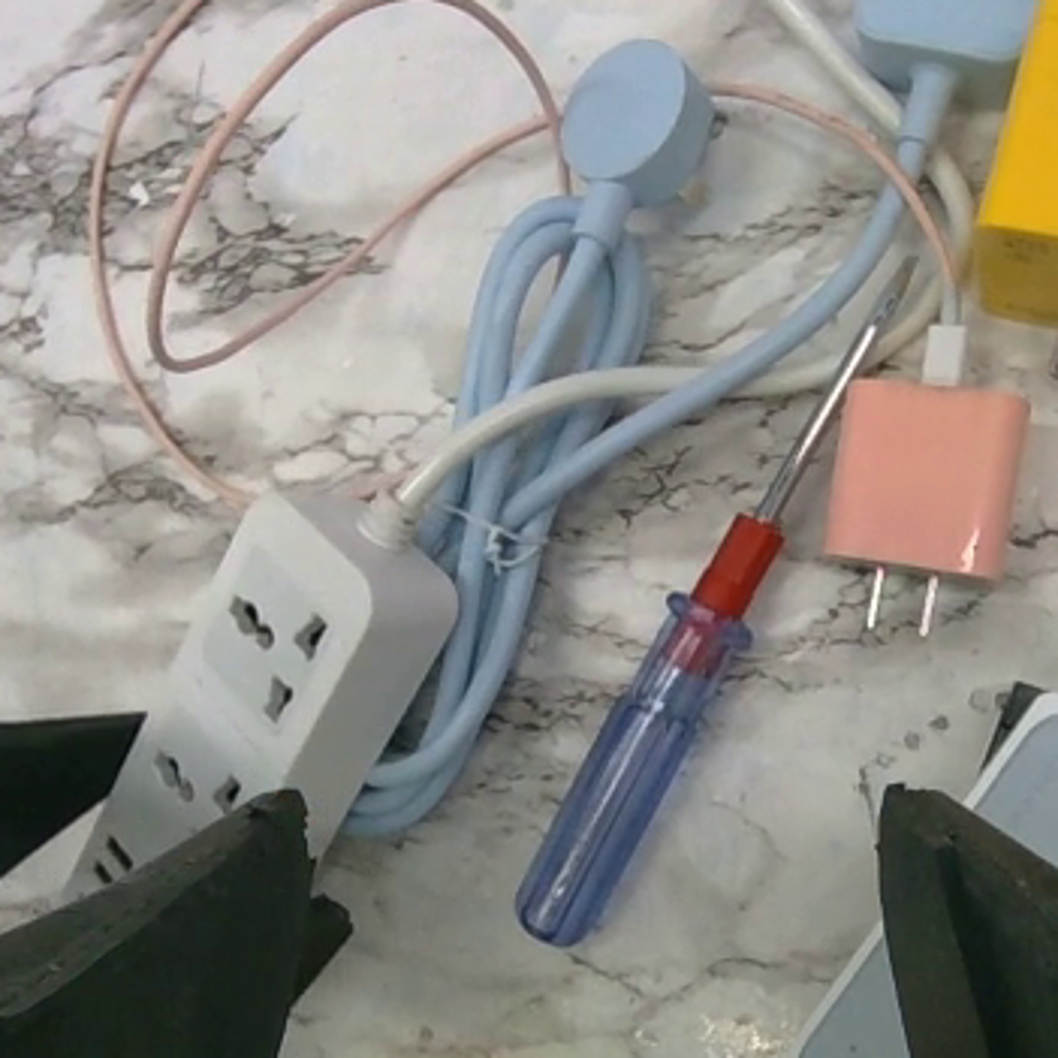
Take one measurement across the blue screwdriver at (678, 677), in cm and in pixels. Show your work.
Actual span ~ 18.7 cm
Edge pixels: (540, 940), (889, 282)
Span in the image = sqrt((889 - 540)**2 + (940 - 282)**2) = 745 px
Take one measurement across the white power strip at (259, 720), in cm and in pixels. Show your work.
Actual span ~ 5.6 cm
Edge pixels: (169, 676), (367, 773)
Span in the image = sqrt((367 - 169)**2 + (773 - 676)**2) = 220 px
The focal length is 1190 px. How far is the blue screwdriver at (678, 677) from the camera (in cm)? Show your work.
Depth = focal length * actual span / span in the image = 1190 * 18.7 / 745 = 29.9 cm
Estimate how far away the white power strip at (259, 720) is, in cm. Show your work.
Depth = focal length * actual span / span in the image = 1190 * 5.6 / 220 = 30.3 cm
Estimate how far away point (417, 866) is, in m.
0.332
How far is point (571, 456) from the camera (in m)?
0.294
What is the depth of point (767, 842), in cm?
30.3
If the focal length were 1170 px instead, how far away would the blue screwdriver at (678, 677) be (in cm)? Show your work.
Depth = focal length * actual span / span in the image = 1170 * 18.7 / 745 = 29.4 cm
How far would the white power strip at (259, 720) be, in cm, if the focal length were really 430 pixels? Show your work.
Depth = focal length * actual span / span in the image = 430 * 5.6 / 220 = 10.9 cm
